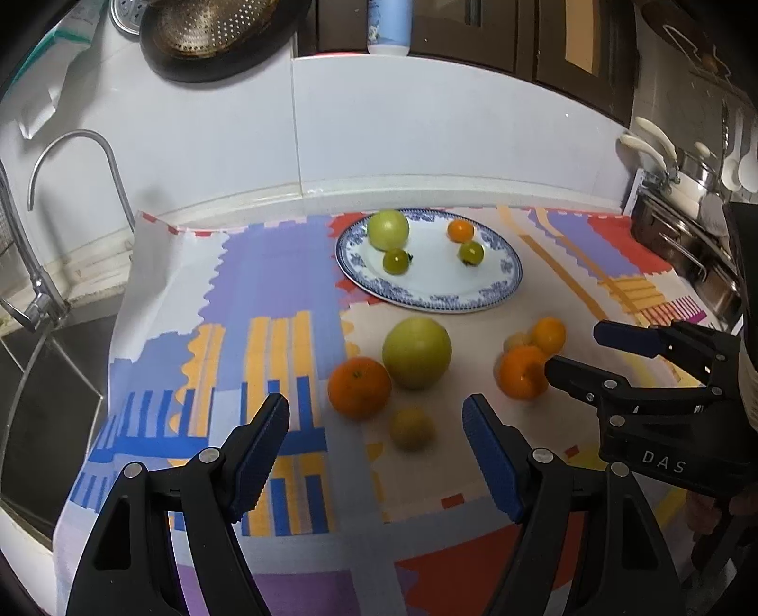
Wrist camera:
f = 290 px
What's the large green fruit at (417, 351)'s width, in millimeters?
approximately 49 mm

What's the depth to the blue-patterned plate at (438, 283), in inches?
approximately 11.7 in

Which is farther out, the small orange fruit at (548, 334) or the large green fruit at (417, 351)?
the small orange fruit

